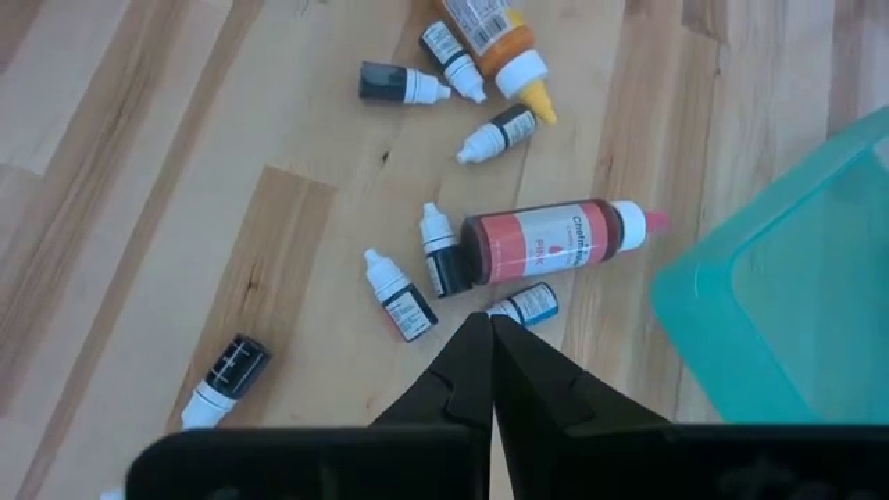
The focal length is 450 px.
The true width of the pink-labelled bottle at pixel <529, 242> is 3.2 cm.
